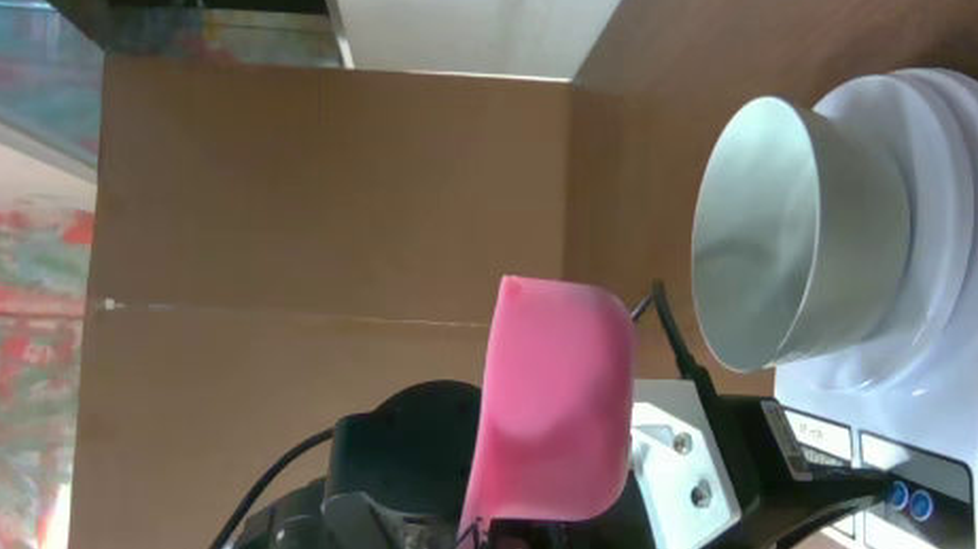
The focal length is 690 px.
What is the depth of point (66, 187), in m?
2.268
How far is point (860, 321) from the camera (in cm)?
27.0
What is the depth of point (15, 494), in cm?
252.8
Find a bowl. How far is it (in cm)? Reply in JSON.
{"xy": [792, 223], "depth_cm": 34.6}
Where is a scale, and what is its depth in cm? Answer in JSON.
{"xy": [904, 405], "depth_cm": 28.8}
